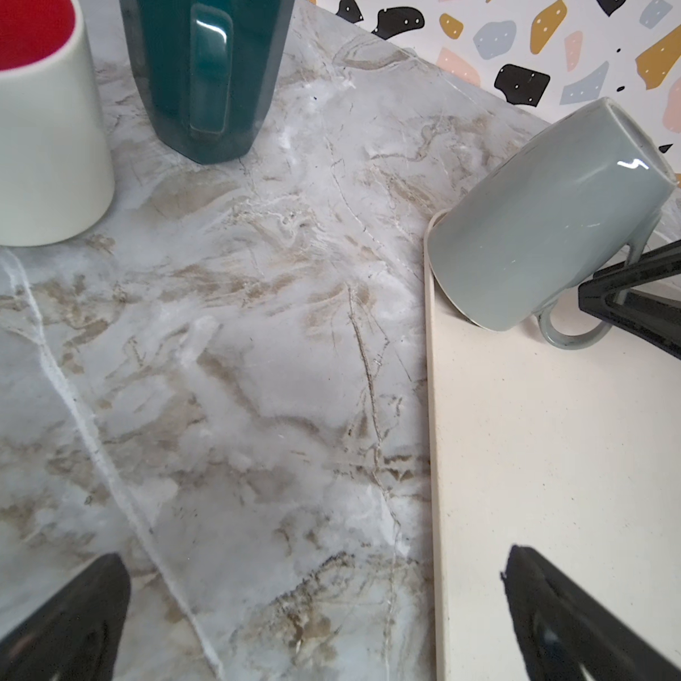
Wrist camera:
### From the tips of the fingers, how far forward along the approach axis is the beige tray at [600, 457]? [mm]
122 mm

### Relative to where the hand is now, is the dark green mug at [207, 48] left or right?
Left

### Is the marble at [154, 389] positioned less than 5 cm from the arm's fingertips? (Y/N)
N

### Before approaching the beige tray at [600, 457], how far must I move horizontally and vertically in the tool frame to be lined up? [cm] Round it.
Right by 17 cm and down by 7 cm

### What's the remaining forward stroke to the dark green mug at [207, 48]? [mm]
115 mm

